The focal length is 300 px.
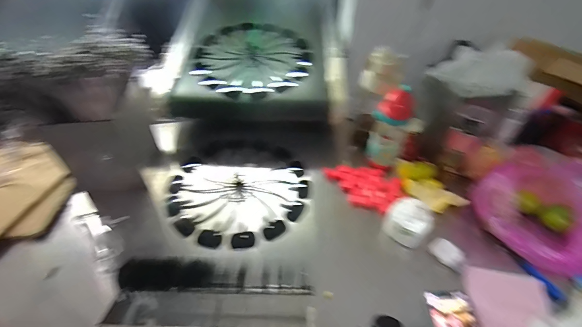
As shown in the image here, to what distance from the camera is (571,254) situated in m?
0.546

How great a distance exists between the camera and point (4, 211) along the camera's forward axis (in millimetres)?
627

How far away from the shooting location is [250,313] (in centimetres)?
56.0

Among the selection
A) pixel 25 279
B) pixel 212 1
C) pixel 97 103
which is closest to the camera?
pixel 97 103

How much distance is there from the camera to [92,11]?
3.250ft

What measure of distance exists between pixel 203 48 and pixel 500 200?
2.689ft

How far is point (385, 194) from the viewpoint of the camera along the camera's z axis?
67.3 centimetres

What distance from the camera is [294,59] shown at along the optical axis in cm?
82.6

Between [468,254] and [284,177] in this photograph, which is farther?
[284,177]

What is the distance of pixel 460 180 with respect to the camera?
688 mm

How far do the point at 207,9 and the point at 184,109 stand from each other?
0.348m

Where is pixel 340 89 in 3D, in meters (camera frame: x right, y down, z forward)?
(0.128, -0.194, 0.773)

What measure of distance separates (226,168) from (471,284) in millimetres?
573

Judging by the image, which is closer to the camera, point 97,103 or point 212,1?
point 97,103

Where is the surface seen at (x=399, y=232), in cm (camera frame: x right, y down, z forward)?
(20.9, 13.3, 57.2)

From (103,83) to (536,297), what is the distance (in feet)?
2.669

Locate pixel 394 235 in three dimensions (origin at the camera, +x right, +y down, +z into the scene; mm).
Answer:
(200, 140, 577)

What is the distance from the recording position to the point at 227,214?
65.1 centimetres

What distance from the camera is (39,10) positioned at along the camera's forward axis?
0.918m

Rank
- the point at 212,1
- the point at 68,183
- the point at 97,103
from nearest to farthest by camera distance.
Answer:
the point at 97,103, the point at 68,183, the point at 212,1

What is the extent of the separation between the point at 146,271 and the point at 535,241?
692mm

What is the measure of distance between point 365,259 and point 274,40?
663 mm

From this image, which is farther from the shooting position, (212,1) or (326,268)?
(212,1)
